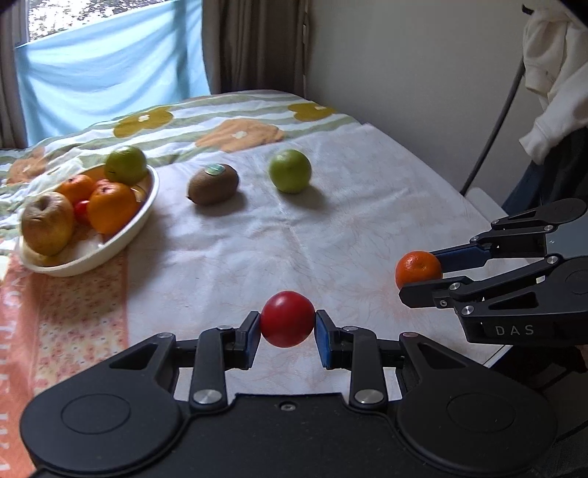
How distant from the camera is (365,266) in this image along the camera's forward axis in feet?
0.847

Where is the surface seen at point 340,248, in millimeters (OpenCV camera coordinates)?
(53, -7, 272)

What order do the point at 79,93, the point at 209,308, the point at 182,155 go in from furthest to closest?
the point at 79,93
the point at 182,155
the point at 209,308

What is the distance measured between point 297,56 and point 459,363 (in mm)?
1613

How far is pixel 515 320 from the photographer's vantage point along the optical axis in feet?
0.286

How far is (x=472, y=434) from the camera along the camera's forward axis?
1.54 inches

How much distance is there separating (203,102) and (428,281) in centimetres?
119.7

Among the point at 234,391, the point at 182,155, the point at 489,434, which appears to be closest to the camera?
the point at 489,434

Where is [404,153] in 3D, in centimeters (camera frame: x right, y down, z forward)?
(20.4, -17.9, 42.4)

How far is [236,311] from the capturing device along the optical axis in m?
0.218

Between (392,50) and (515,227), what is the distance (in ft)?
3.358

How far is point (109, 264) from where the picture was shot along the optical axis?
23.6cm

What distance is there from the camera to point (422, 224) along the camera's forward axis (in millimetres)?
308

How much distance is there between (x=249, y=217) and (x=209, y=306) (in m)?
0.113

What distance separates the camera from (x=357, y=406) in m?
0.057

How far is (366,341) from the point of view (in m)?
0.096

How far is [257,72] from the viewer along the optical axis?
1275mm

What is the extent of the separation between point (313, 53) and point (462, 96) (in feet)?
2.926

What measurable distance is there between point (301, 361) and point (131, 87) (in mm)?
1612

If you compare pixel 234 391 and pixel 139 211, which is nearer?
pixel 234 391

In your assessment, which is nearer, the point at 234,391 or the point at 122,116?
the point at 234,391

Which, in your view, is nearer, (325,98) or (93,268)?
(93,268)

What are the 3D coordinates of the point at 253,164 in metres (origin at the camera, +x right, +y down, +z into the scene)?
(-0.049, -0.128, 0.367)
